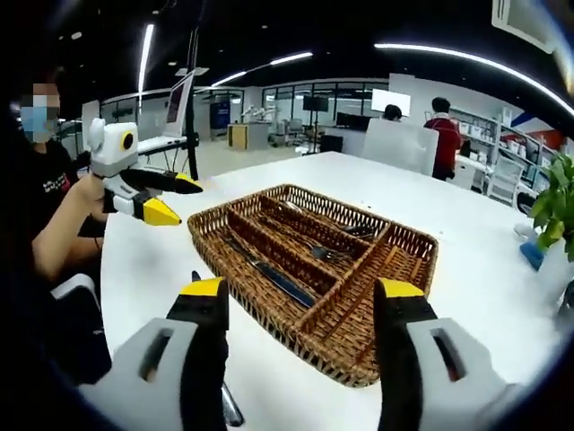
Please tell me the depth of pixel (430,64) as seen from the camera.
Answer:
2.45m
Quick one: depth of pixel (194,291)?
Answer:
0.08m
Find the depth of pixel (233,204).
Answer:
0.36m
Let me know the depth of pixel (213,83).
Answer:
4.85m
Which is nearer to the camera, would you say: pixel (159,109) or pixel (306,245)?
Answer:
Pixel (306,245)
